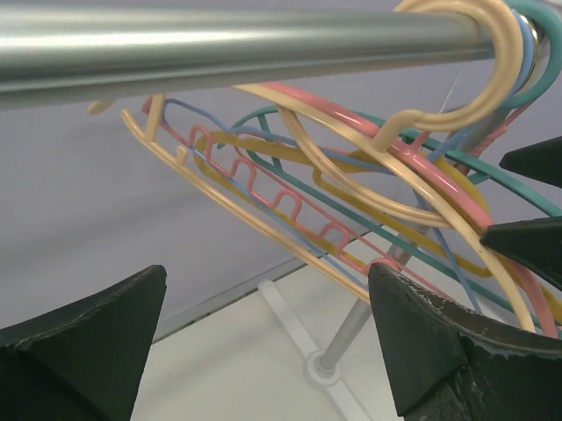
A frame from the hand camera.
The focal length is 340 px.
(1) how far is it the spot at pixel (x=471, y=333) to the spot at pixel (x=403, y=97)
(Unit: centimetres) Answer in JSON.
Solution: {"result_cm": 59.0}
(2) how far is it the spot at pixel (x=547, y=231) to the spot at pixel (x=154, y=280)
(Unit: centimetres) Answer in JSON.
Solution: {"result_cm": 19.6}
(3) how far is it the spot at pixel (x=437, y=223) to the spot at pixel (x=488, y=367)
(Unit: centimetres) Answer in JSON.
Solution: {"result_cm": 16.3}
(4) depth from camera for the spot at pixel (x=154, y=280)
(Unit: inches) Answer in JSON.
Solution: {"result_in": 5.3}
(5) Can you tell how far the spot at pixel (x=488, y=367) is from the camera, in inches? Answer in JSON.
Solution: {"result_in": 2.5}
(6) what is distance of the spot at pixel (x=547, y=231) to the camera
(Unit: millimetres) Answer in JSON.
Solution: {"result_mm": 178}
